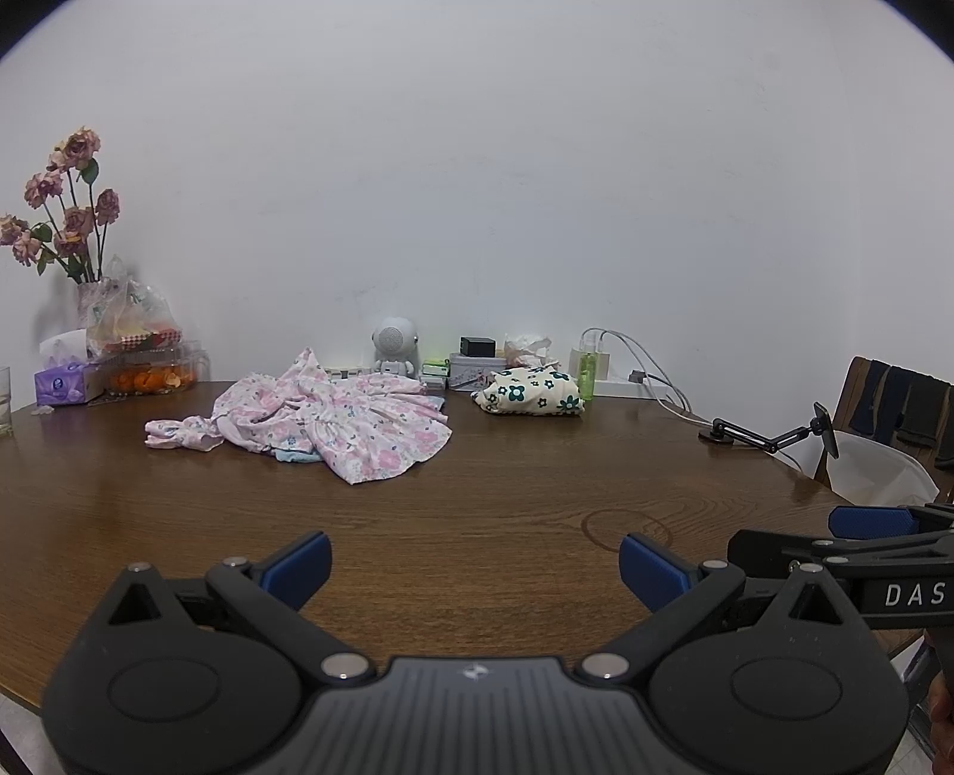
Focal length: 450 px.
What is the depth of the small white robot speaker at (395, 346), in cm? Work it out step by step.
True size ≈ 7.7 cm
Endpoints: (375, 346), (416, 347)
Size in the image = √((416 - 375)² + (347 - 346)²) = 41 px
Distance = focal length · true size / size in the image = 450 · 7.7 / 41 = 84.5 cm
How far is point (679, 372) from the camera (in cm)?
93.4
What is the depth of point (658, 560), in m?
0.111
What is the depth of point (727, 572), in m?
0.084
